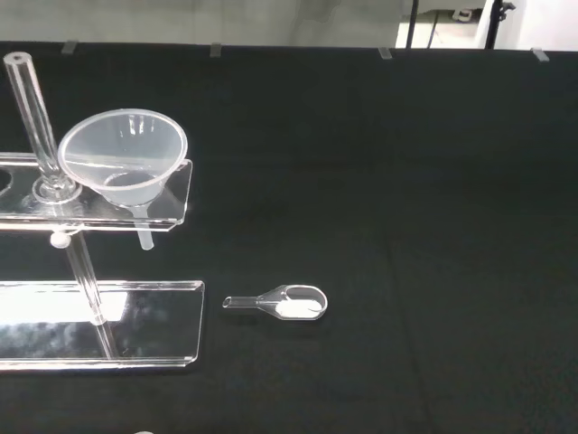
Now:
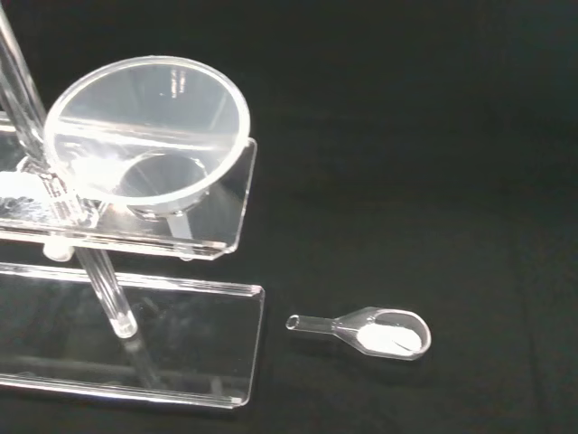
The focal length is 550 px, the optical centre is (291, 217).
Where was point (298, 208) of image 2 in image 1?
[227, 226]
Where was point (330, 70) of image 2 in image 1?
[246, 125]
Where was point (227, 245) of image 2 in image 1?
[177, 219]
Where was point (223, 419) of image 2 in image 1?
[179, 374]
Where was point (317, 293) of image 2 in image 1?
[244, 283]
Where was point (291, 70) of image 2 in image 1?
[215, 127]
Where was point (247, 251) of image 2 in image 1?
[189, 259]
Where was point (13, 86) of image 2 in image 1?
[38, 130]
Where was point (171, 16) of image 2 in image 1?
[115, 91]
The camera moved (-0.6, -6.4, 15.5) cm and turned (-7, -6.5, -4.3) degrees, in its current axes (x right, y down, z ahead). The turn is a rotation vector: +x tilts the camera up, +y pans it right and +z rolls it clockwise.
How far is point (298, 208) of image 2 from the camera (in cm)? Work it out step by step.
In image 1: (227, 226)
Lens distortion: small
Without the rotation = (227, 226) rotated by (7, 6.5, 4.3) degrees = (292, 156)
Parallax in y = 156 − 208 = -52 px
Pixels from centre = 156 − 217 = -61 px
Depth = (focal length × move down − pixels from centre × move ahead) / parallax = (550 × (-6.4) − (-61) × 15.5) / (-52) = (-3520 − (-945.5)) / (-52) = -2574.5 / (-52) = 49.5 cm
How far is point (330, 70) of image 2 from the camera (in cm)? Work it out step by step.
In image 1: (246, 125)
Lens distortion: small
Without the rotation = (246, 125) rotated by (7, 6.5, 4.3) degrees = (318, 54)
Parallax in y = 54 − 70 = -16 px
Pixels from centre = 54 − 217 = -163 px
Depth = (focal length × move down − pixels from centre × move ahead) / parallax = (550 × (-6.4) − (-163) × 15.5) / (-16) = (-3520 − (-2526.5)) / (-16) = -993.5 / (-16) = 62.1 cm
